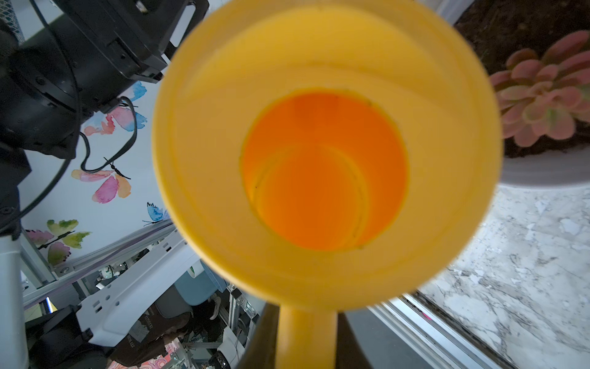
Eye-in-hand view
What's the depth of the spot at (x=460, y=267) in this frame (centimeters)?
27.5 centimeters
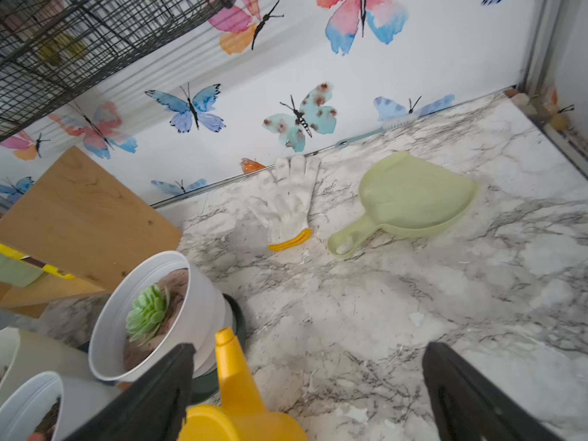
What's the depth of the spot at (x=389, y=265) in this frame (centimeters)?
30.7 centimeters
